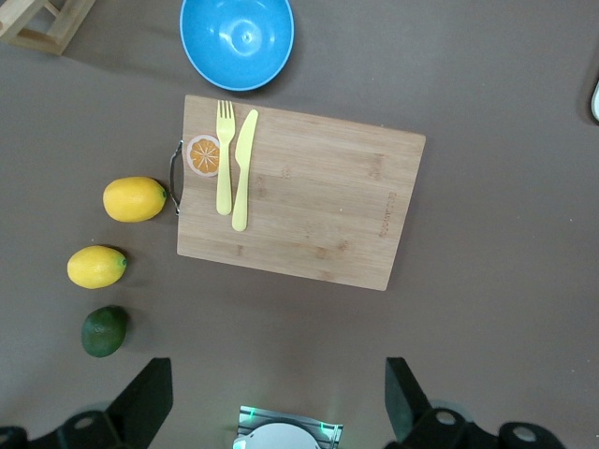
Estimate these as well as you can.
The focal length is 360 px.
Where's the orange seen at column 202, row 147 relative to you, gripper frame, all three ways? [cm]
12.9 to the left / 14.5 up / 35.1 forward
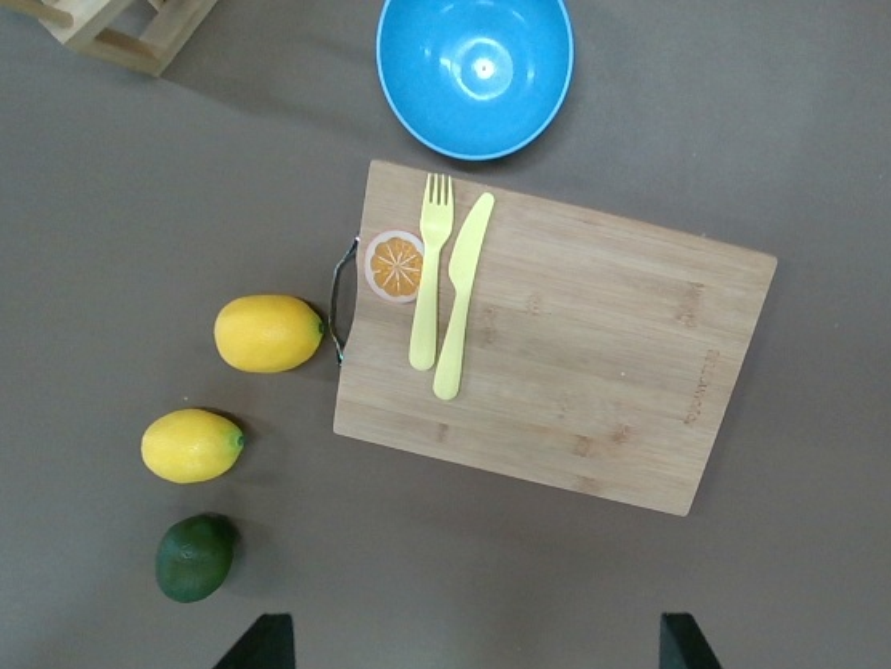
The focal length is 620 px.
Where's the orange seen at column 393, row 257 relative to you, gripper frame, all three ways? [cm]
9.0 to the left / 14.0 up / 34.8 forward
